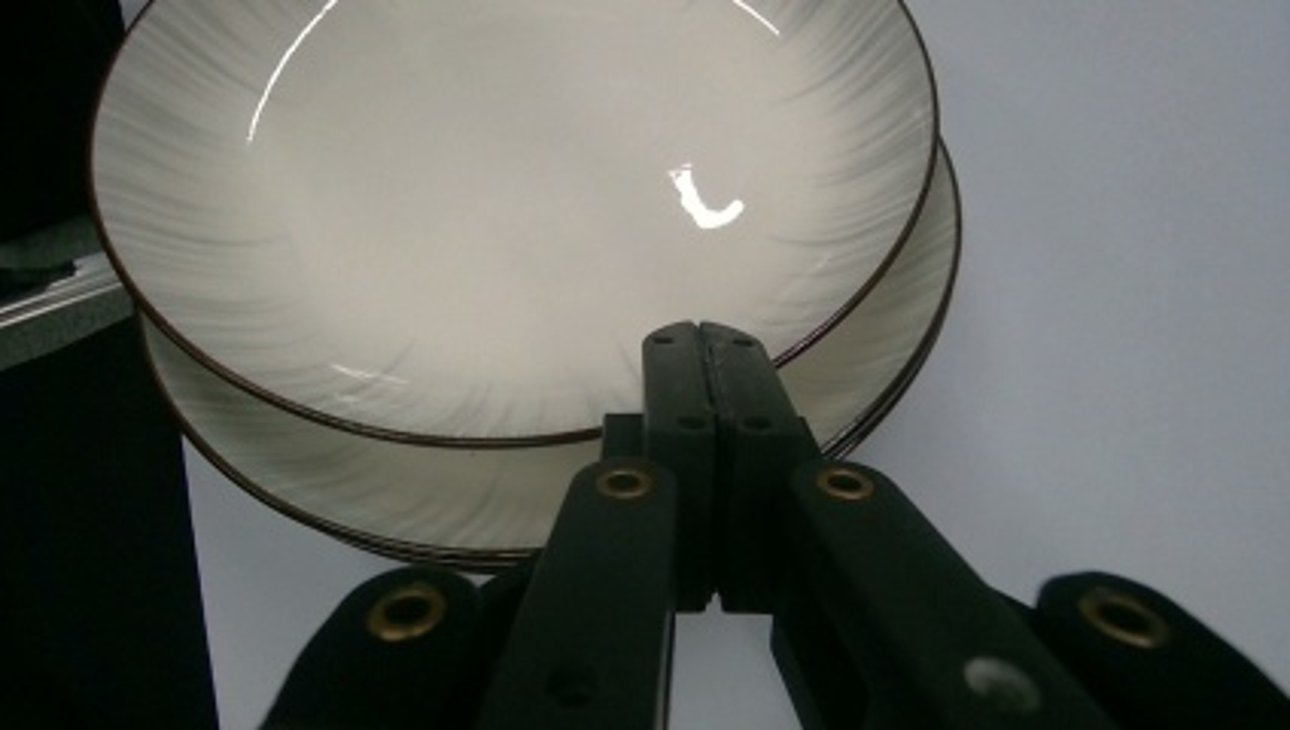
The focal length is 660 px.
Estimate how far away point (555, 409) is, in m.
0.153
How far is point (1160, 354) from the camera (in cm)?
16.0
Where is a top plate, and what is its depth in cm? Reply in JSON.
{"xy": [433, 190], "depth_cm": 19.3}
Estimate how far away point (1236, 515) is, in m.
0.138
